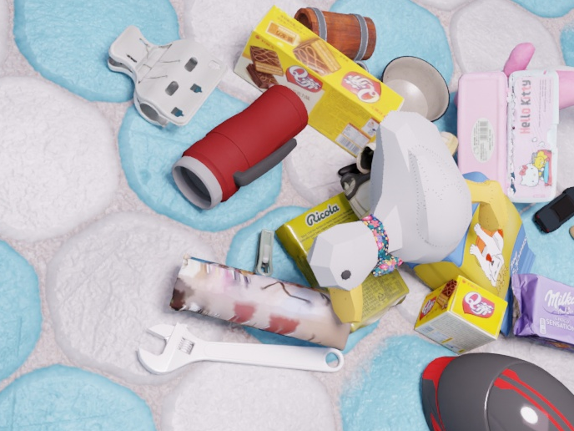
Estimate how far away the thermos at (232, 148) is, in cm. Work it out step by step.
Edges: (182, 193), (305, 104)
True span parallel to the image plane ≈ 20.7 cm
Span in the image = √((305 − 182)² + (193 − 104)²) = 152 px
Focal length ≈ 770 px
Distance from the camera = focal length × true span / span in the image = 770 × 20.7 / 152 = 104.9 cm
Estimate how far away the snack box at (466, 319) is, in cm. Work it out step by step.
Edges: (424, 297), (498, 336)
True span parallel to the image plane ≈ 11.8 cm
Span in the image = √((498 − 424)² + (336 − 297)²) = 84 px
Distance from the camera = focal length × true span / span in the image = 770 × 11.8 / 84 = 108.2 cm
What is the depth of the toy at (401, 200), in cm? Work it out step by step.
Edges: (442, 140), (344, 314)
True span parallel to the image plane ≈ 24.5 cm
Span in the image = √((442 − 344)² + (314 − 140)²) = 200 px
Distance from the camera = focal length × true span / span in the image = 770 × 24.5 / 200 = 94.3 cm
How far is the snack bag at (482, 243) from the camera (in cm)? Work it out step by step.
Edges: (492, 180), (433, 289)
True span parallel to the image plane ≈ 18.4 cm
Span in the image = √((492 − 433)² + (289 − 180)²) = 124 px
Distance from the camera = focal length × true span / span in the image = 770 × 18.4 / 124 = 114.3 cm
